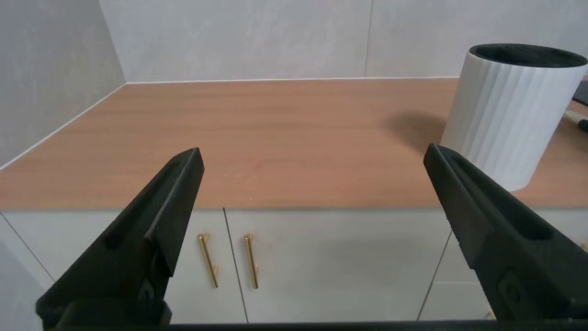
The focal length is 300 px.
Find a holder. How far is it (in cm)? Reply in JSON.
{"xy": [510, 109], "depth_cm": 40.4}
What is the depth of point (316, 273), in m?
0.598
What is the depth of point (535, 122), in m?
0.406
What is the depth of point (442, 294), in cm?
66.3
